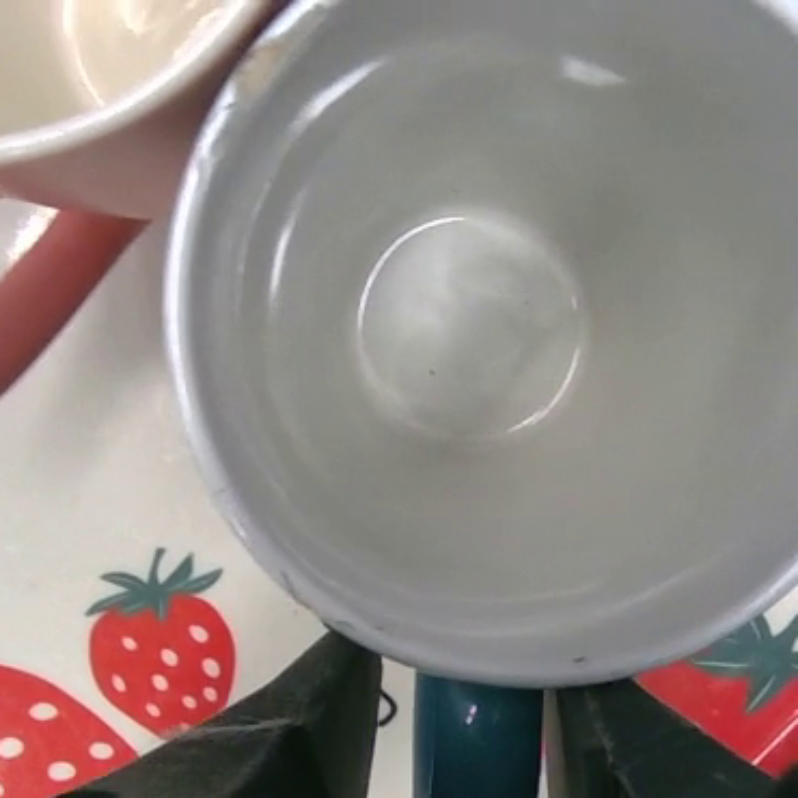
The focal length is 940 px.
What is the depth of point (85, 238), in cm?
14.6
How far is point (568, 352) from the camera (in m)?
0.154
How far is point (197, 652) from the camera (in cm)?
21.0
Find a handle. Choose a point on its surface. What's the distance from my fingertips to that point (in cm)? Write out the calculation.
Where the fingertips would meet: pixel (456, 638), depth ~ 14.9 cm
Handle: pixel (475, 721), depth ~ 12.8 cm
Ahead = object depth - fingertip depth = 12.8 - 14.9 = -2.1 cm
Right of the fingertips ~ 0.4 cm
Down from the fingertips ~ 0.9 cm
Total distance = sqrt(ahead**2 + right**2 + down**2) = sqrt((-2.1)**2 + 0.4**2 + 0.9**2) = 2.3 cm
